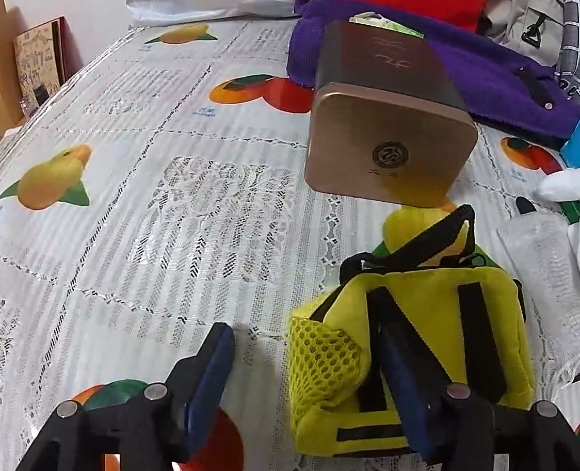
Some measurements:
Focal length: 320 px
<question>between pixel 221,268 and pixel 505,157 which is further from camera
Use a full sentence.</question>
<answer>Of the pair pixel 221,268 and pixel 505,157, the one farther out is pixel 505,157.</answer>
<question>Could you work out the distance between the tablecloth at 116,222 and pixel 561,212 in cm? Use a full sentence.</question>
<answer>The distance from the tablecloth at 116,222 to pixel 561,212 is 31.5 centimetres.</answer>
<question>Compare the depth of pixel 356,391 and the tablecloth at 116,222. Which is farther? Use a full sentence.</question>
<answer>Between pixel 356,391 and the tablecloth at 116,222, the more distant from the lens is the tablecloth at 116,222.</answer>
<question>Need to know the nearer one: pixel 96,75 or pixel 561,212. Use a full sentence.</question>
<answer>In this photo, of pixel 96,75 and pixel 561,212, the one closer to the camera is pixel 561,212.</answer>
